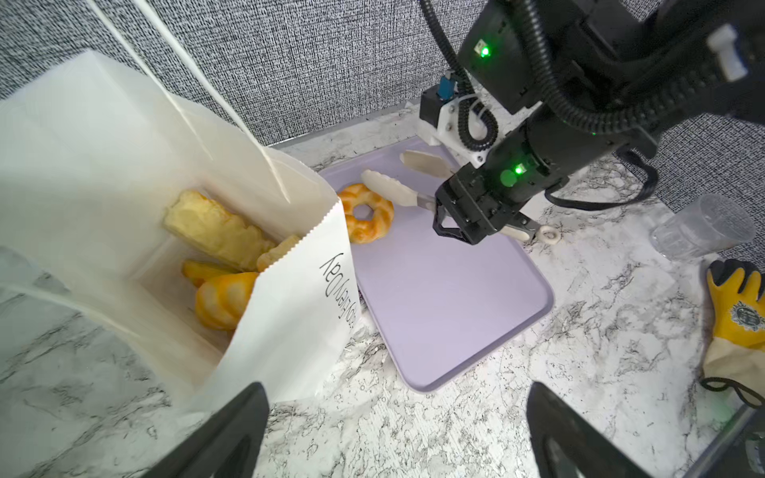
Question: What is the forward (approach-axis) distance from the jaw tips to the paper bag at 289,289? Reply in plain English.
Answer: It's 0.057 metres.

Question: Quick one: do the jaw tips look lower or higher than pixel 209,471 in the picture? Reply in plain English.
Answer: The jaw tips are higher in the picture.

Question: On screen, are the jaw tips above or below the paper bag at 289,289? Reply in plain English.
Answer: In the picture, the jaw tips are below the paper bag at 289,289.

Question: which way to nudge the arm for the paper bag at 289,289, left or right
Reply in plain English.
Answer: left

